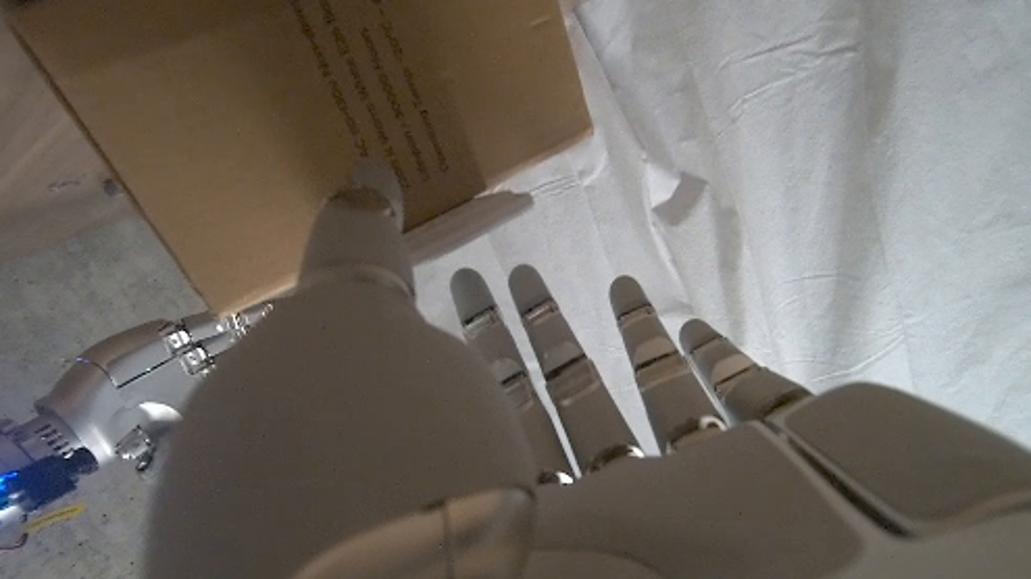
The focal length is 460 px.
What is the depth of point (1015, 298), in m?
0.546
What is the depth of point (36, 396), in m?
0.652
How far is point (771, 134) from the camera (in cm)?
56.7
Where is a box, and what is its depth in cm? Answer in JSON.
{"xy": [248, 67], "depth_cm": 13.5}
